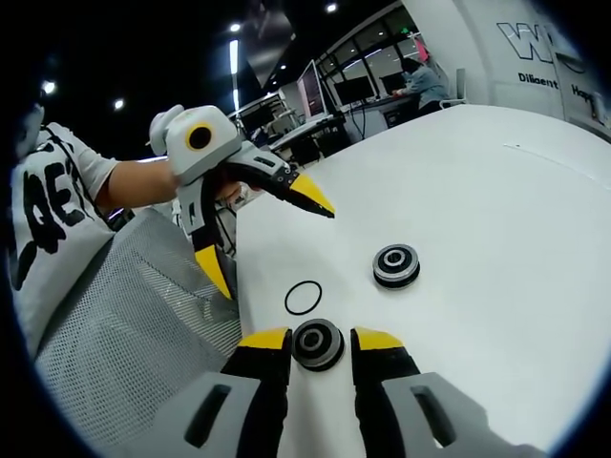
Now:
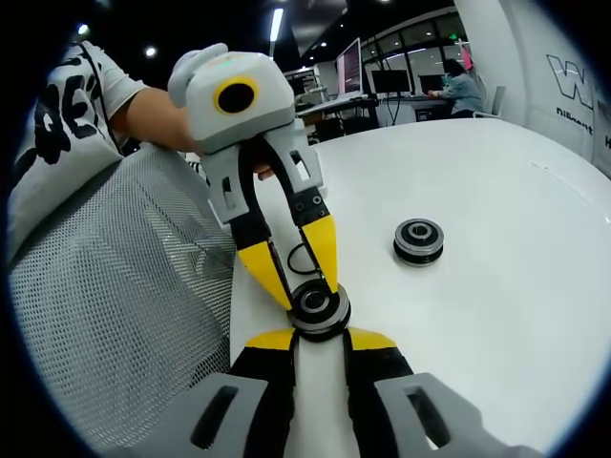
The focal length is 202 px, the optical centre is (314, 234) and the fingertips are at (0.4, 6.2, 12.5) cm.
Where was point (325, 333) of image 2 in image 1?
[324, 365]
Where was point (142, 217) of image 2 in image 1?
[146, 284]
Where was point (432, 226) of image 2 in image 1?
[406, 250]
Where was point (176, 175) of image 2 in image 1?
[167, 237]
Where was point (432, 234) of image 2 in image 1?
[407, 258]
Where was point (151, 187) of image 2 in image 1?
[147, 254]
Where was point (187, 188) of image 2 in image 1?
[179, 247]
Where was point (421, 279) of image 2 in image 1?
[403, 300]
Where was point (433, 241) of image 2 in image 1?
[409, 264]
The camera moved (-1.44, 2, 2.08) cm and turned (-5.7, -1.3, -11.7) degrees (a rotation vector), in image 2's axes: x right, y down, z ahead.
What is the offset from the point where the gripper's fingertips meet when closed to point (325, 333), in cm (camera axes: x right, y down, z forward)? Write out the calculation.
Match in image 1: (324, 365)
Lens distortion: too large to triangulate
Depth by eye ≈ 11.4 cm
Right of the camera ≈ 0.7 cm
Down from the camera ≈ 6.1 cm
From the fingertips = (right, down, depth) - fingertips = (0.7, 6.1, 11.4) - (0.4, 6.2, 12.5) = (0.3, -0.1, -1.1) cm
Is that point where the fingertips would close? yes
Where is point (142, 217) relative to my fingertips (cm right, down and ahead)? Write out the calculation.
Match in image 1: (146, 284)
Lens distortion: too large to triangulate
Depth by eye ≈ 14.6 cm
Right of the camera ≈ -17.1 cm
Down from the camera ≈ -1.7 cm
From the fingertips = (right, down, depth) - fingertips = (-17.1, -1.7, 14.6) - (0.4, 6.2, 12.5) = (-17.5, -7.9, 2.1) cm
Is that point where the fingertips would close? no
